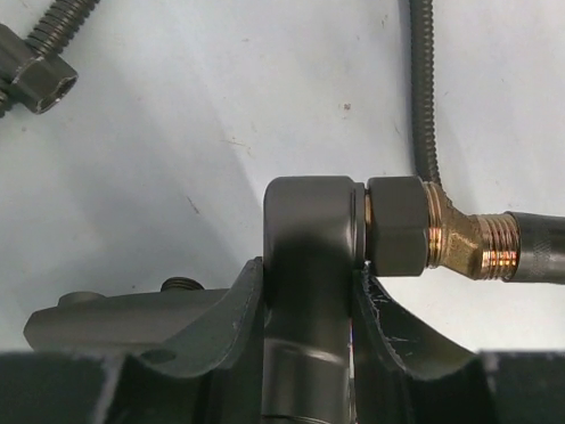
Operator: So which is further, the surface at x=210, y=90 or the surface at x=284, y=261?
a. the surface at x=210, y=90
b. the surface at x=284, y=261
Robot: a. the surface at x=210, y=90
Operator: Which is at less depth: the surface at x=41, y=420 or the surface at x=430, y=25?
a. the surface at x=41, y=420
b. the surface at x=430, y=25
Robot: a. the surface at x=41, y=420
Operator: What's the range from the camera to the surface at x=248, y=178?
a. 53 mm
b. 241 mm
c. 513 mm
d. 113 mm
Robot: b. 241 mm
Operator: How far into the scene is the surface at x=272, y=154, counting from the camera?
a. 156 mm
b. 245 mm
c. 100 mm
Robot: b. 245 mm
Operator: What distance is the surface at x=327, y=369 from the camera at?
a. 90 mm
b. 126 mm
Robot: b. 126 mm
